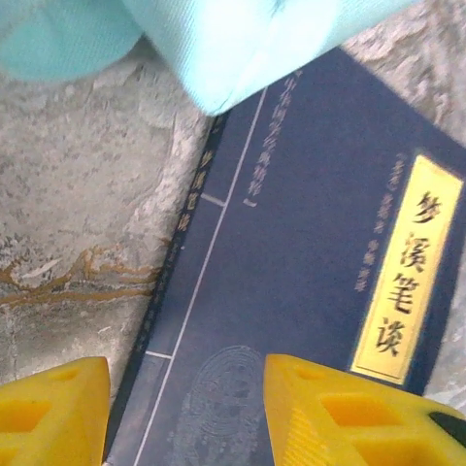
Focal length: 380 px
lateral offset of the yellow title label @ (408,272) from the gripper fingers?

Right 9.2 centimeters.

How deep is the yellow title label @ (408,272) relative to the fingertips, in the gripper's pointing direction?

Approx. 6.6 centimeters.

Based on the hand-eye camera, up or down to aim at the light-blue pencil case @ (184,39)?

Up.

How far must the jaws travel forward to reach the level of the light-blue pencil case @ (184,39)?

Approx. 2.2 centimeters.

